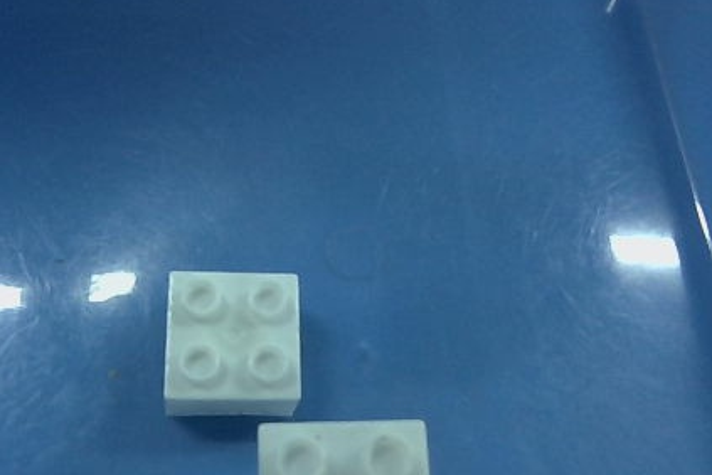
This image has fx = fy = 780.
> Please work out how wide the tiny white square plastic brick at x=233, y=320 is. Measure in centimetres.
3.1 cm.
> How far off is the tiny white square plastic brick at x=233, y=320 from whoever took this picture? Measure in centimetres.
18.8 cm.
